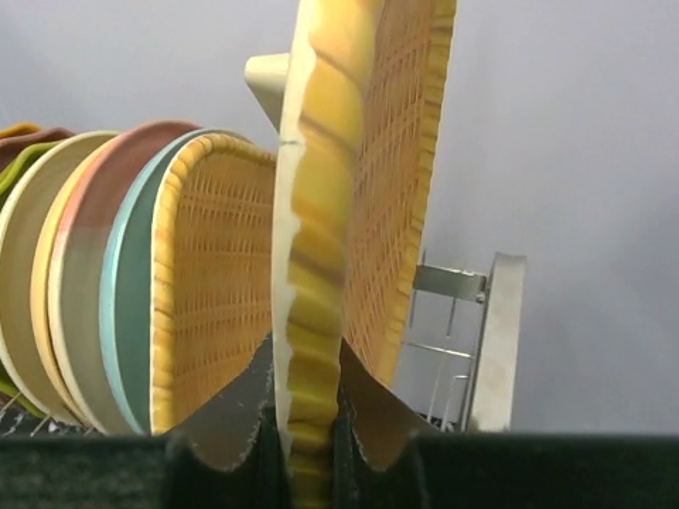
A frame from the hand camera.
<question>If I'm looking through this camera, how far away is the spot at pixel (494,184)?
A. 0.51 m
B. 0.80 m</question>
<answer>A</answer>
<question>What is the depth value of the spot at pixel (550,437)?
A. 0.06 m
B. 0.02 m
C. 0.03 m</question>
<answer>C</answer>
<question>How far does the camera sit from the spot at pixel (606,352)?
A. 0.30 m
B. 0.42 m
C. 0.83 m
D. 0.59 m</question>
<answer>D</answer>
